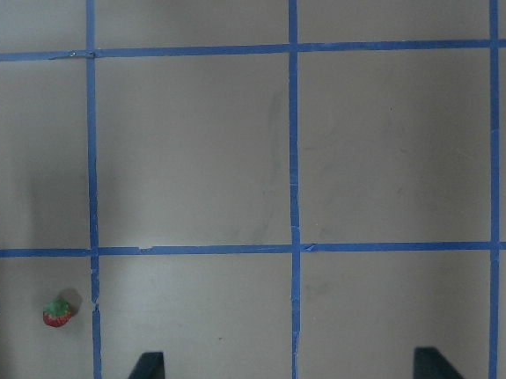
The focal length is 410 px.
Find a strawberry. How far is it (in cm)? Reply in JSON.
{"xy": [57, 312], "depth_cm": 47.0}
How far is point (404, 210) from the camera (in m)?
0.486
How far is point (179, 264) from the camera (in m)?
0.494
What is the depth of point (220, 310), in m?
0.495
